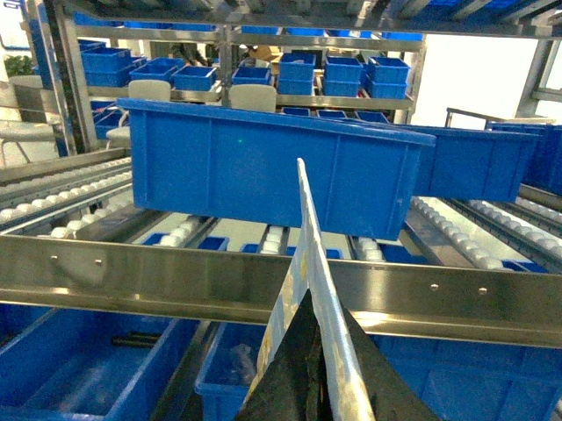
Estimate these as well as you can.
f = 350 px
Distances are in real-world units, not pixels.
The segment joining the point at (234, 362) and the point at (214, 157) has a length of 24.2 inches.
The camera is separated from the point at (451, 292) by 16.9 inches.
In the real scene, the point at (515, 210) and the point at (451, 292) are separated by 25.1 inches, point to point.
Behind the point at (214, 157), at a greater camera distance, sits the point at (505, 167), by 13.0 inches.
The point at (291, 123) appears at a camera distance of 19.8 inches.
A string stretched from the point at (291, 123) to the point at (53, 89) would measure 38.5 inches.
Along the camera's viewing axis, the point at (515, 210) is 36.2 inches out.
